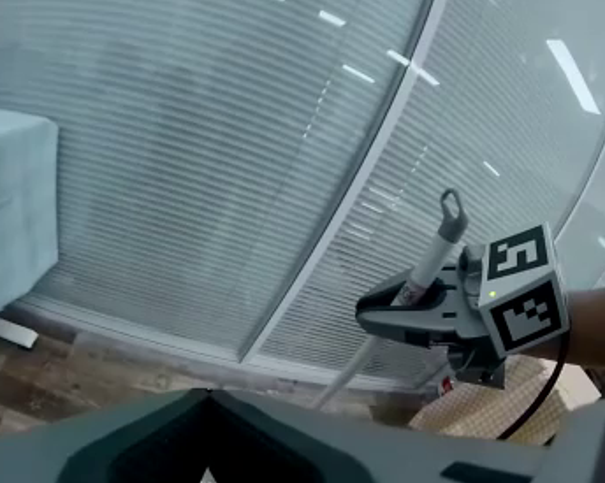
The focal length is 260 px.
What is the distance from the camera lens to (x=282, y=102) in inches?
23.97

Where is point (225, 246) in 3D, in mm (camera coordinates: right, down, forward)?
(-218, 14, 751)

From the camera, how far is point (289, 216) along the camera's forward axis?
0.76 metres

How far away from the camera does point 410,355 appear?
1.28 m

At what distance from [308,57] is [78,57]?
534 mm

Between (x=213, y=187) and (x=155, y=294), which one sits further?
(x=155, y=294)

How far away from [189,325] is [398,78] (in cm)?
99.8

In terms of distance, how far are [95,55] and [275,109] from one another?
44.1 cm

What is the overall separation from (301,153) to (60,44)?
25.54 inches

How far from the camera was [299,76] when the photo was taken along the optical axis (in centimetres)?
59.1

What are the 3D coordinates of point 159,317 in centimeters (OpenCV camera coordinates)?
(-49.5, 27.3, 82.1)

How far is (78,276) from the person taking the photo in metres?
0.65

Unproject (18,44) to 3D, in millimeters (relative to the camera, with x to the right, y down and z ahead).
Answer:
(-607, -513, 312)

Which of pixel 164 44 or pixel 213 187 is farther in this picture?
pixel 213 187

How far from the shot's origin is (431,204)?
0.85 meters

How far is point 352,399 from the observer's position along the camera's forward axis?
1.22m

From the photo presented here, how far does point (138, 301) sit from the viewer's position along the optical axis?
2.508 ft

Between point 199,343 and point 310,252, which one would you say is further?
point 199,343

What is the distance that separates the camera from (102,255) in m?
0.65

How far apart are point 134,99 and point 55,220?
0.41 meters

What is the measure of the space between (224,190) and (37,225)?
0.50m
